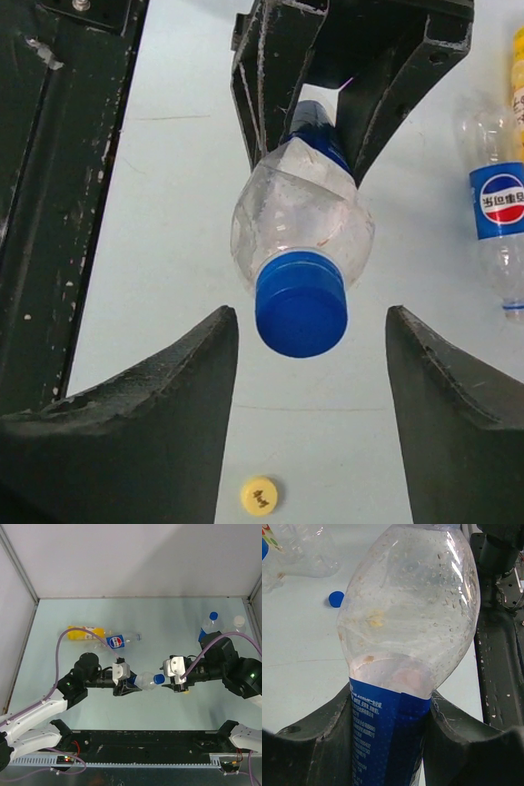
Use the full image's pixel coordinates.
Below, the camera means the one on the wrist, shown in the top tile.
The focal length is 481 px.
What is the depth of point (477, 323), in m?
0.523
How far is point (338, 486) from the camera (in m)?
0.437
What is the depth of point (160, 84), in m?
0.439
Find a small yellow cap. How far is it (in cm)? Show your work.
Position in the image: (259, 496)
Edge pixels: (240, 496), (278, 496)
Span in pixels = 278 − 240 = 38 px
Actual span ≈ 3.2 cm
Distance = focal length × actual span ÷ span in pixels = 481 × 3.2 ÷ 38 = 40.5 cm
